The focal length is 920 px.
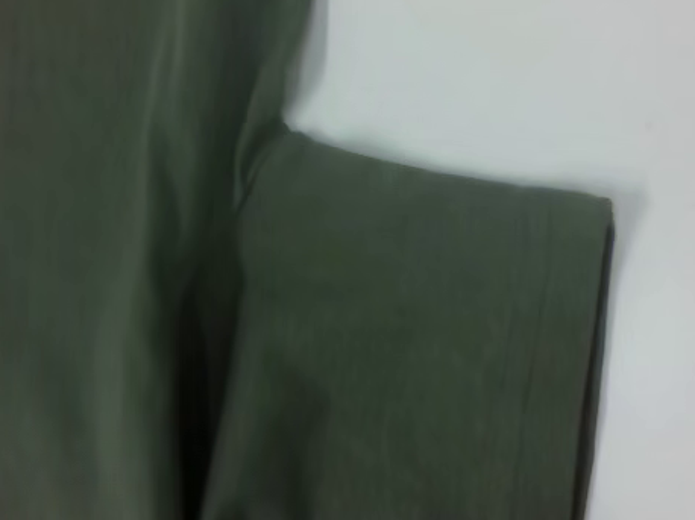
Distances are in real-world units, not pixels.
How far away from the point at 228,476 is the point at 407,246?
78 mm

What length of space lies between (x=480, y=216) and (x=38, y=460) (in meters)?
0.147

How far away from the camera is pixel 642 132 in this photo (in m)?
0.228

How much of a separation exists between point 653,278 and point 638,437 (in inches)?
1.46

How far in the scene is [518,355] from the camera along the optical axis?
0.226 metres

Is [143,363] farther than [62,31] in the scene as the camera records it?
No

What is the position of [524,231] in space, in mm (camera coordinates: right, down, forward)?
(44, -7, 232)

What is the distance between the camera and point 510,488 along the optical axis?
219mm

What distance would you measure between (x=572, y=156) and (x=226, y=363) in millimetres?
106

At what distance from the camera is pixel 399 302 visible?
9.47 inches

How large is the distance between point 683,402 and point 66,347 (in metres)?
0.172

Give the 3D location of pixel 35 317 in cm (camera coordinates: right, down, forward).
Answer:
(-9.6, 1.8, 28.1)

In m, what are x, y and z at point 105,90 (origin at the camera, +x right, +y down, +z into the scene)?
(-0.076, -0.054, 0.290)

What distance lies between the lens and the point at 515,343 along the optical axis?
0.227 meters

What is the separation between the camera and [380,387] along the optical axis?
23.7 cm

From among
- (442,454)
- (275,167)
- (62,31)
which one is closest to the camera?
(442,454)

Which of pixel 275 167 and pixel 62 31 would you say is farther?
pixel 62 31

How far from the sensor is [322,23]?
0.885 ft

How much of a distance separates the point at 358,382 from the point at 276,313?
0.031 meters

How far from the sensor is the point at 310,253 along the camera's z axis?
0.828 feet

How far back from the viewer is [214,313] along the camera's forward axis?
25.7 cm

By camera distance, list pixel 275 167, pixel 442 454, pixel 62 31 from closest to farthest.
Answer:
1. pixel 442 454
2. pixel 275 167
3. pixel 62 31
